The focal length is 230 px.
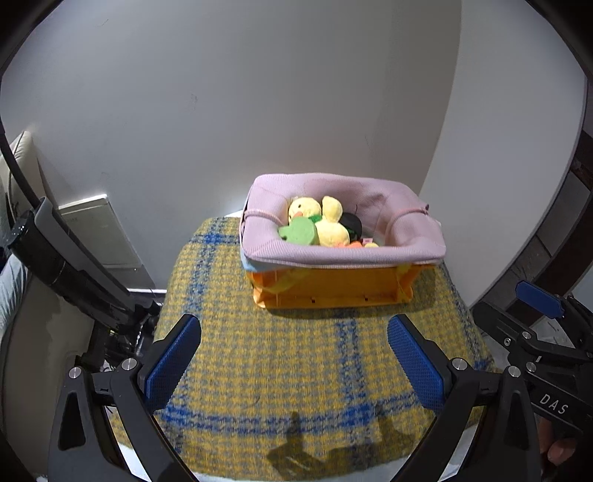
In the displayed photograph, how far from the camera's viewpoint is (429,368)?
68 mm

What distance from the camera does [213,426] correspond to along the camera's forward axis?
0.767ft

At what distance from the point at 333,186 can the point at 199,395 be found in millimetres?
410

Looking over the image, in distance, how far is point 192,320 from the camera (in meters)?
0.100

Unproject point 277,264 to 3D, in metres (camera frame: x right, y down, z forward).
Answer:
(-0.019, 0.015, 0.271)

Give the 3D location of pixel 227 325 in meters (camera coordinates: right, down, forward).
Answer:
(-0.108, 0.118, 0.344)

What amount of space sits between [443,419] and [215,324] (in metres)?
0.351

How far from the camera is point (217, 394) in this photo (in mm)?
268

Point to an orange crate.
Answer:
[329,287]

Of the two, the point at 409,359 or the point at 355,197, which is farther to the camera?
the point at 355,197

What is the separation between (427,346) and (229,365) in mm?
301

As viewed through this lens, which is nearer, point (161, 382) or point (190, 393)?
point (161, 382)

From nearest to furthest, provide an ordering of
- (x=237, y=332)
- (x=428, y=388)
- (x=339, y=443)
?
(x=428, y=388)
(x=339, y=443)
(x=237, y=332)

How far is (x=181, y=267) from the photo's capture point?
1.317 feet

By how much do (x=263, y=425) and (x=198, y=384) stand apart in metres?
0.111

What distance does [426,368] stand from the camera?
70mm

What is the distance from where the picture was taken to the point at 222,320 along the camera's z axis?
1.139 ft

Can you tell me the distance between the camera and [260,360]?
1.035ft
